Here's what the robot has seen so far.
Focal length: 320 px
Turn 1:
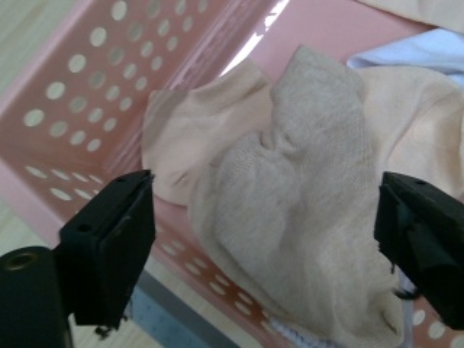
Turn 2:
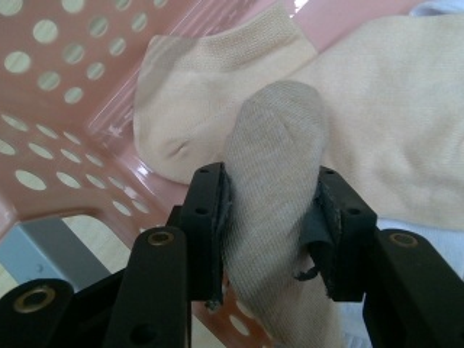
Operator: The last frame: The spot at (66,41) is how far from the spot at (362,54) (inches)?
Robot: ~4.5 in.
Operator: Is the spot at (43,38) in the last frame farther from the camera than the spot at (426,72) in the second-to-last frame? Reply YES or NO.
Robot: NO.
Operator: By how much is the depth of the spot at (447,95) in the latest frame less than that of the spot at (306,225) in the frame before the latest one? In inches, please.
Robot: 1.0 in.
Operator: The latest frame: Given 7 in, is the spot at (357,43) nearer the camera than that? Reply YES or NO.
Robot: YES.
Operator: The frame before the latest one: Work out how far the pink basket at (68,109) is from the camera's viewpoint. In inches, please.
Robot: ~5.9 in.
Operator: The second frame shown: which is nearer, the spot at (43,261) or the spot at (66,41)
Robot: The spot at (43,261).
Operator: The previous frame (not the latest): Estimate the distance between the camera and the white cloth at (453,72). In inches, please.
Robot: ~6.1 in.
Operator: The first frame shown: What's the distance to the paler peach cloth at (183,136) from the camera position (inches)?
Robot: ~7.5 in.
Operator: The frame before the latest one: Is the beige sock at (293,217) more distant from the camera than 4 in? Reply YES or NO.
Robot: YES.
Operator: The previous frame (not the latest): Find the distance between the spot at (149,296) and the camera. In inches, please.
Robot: ~4.3 in.
